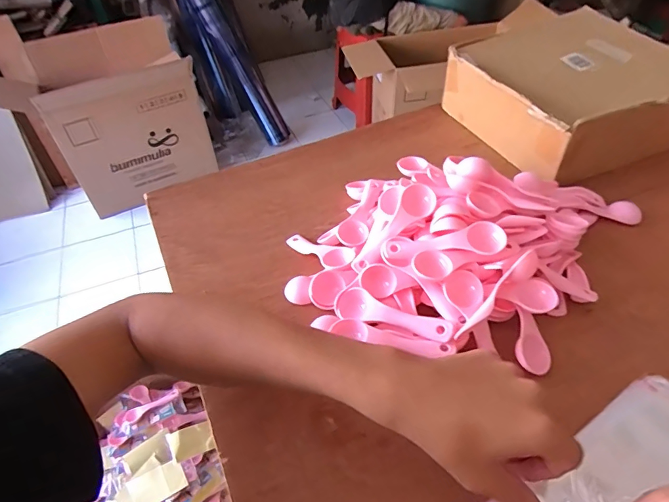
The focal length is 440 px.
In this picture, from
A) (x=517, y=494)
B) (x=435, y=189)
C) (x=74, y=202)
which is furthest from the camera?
(x=74, y=202)

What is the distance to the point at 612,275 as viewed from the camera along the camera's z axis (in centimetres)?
49.5

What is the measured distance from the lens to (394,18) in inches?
95.88

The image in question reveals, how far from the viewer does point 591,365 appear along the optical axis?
414mm

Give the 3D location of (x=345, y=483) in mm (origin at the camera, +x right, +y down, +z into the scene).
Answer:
(8, 188, 354)

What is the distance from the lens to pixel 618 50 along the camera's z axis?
0.676 meters

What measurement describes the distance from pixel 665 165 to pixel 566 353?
0.389 m

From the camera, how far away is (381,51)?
8.467ft

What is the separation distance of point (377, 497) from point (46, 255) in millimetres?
2495

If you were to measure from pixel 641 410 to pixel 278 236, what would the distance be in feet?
1.327

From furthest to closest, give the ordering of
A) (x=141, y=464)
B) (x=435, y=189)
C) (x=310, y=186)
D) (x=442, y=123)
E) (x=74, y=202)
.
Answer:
(x=74, y=202)
(x=141, y=464)
(x=442, y=123)
(x=310, y=186)
(x=435, y=189)

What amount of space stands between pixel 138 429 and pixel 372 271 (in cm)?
78.2

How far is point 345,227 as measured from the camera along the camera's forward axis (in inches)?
20.34

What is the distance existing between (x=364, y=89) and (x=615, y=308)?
2272mm

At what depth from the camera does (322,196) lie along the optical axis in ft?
2.007

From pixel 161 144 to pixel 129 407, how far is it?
1.569 m

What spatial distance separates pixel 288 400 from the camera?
40.0 centimetres

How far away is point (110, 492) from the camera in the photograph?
3.031ft

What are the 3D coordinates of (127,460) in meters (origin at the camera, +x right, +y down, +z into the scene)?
(-0.438, 0.440, 0.905)

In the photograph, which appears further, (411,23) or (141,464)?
(411,23)

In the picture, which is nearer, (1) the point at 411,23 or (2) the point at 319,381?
(2) the point at 319,381

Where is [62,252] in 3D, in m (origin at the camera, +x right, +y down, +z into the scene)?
(-1.462, 0.008, 2.292)

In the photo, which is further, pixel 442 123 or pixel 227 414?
pixel 442 123
